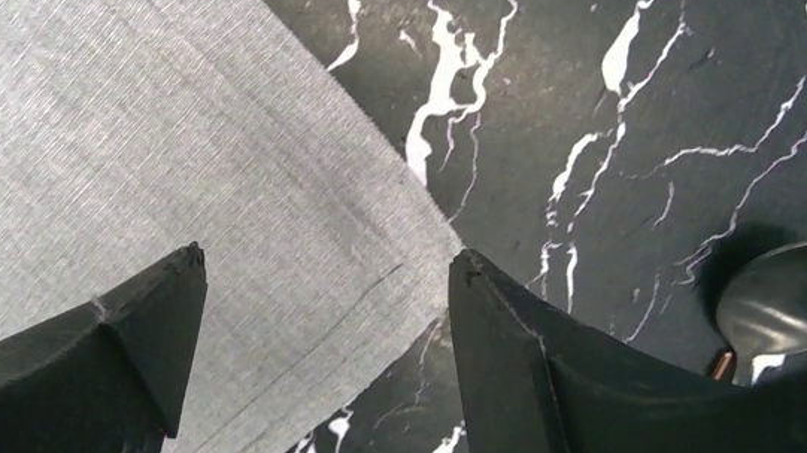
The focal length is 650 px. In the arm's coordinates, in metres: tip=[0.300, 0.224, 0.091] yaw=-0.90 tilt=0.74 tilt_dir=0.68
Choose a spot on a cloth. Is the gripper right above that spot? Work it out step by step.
Cloth: pixel (30, 106)
Where the gripper would land: (331, 207)
Error right in the picture ≈ -0.100 m
Error up in the picture ≈ 0.036 m
Picture right, in the arm's axes = (cos(yaw), sin(yaw)) = (cos(-0.90), sin(-0.90)) = (0.622, -0.783)
Picture up, in the arm's axes = (-sin(yaw), cos(yaw)) = (0.783, 0.622)
Move = error right · picture right + error up · picture up = -0.100 · (0.622, -0.783) + 0.036 · (0.783, 0.622) = (-0.034, 0.101) m
Goal = tip + move = (0.300, 0.224) + (-0.034, 0.101) = (0.266, 0.325) m
Distance to move = √((-0.034)² + 0.101²) = 0.107 m
Lined up (within 0.02 m)? 0.107 ≥ 0.02, so no
